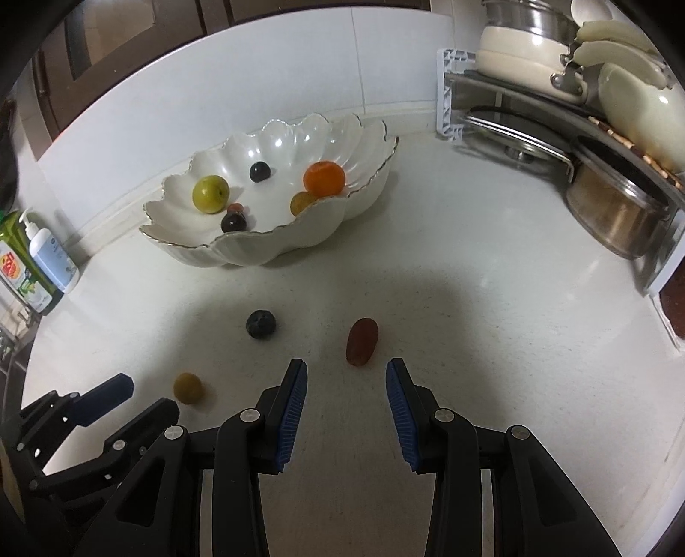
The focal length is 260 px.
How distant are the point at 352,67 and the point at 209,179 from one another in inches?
10.80

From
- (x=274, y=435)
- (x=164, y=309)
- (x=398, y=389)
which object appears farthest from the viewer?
(x=164, y=309)

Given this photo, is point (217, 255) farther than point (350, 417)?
Yes

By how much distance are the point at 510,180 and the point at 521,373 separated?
10.86 inches

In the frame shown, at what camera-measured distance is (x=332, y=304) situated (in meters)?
0.198

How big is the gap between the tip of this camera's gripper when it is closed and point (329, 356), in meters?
0.045

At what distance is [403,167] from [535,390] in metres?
0.305

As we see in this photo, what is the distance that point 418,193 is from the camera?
0.907 feet

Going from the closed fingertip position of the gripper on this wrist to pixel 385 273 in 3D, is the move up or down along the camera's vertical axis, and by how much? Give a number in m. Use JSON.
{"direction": "up", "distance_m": 0.053}

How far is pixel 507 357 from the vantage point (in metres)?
0.153

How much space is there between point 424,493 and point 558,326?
157 millimetres

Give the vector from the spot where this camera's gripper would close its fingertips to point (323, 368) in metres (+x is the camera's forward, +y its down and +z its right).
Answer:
(0.038, 0.012, -0.016)

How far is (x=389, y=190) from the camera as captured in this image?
0.937 feet

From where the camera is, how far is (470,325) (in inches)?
6.78

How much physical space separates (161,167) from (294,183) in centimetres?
24.3

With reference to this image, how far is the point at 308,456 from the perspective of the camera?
0.436 feet

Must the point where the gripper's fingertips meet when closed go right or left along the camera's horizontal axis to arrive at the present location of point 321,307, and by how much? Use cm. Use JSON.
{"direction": "left", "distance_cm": 2.0}

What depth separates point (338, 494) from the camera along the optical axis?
117 mm

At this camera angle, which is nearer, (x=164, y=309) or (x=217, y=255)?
(x=217, y=255)

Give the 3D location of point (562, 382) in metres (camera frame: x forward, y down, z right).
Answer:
(0.132, 0.062, 0.152)

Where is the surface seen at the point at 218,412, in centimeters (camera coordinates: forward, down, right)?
(15.3, 8.1, -8.8)

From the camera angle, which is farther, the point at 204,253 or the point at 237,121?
the point at 237,121

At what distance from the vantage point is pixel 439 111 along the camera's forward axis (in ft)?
1.074

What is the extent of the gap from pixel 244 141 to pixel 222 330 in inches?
11.31

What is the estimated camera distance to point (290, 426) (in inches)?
3.20

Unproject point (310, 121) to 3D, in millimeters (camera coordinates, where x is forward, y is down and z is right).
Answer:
(316, -246, -52)

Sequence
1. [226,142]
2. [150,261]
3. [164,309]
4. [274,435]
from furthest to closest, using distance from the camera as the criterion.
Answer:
[226,142] → [150,261] → [164,309] → [274,435]
